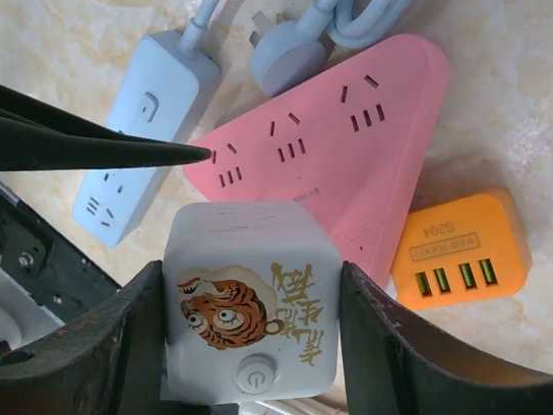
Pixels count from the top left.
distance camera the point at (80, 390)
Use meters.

0.066 meters

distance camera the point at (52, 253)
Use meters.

0.423 meters

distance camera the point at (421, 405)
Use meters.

0.068 meters

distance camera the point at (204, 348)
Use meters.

0.136 meters

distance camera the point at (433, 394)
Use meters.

0.063 meters

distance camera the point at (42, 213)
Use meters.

0.400 meters

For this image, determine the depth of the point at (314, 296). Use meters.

0.136 meters

